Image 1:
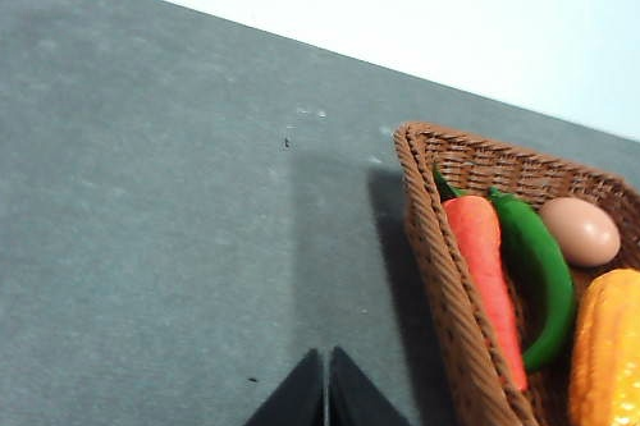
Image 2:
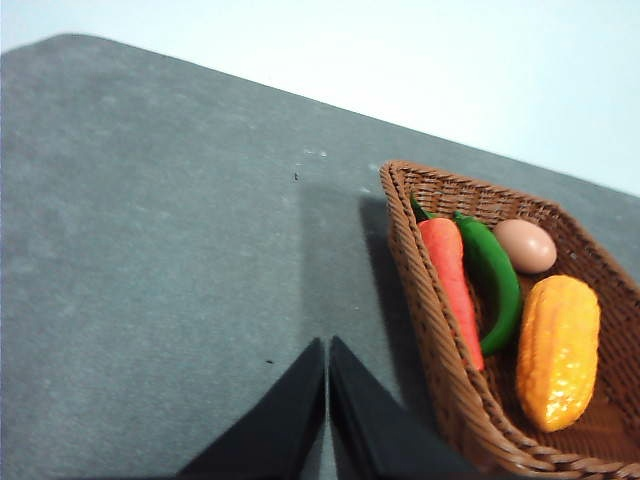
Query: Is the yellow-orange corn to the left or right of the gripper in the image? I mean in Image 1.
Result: right
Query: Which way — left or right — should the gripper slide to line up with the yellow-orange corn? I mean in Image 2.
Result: right
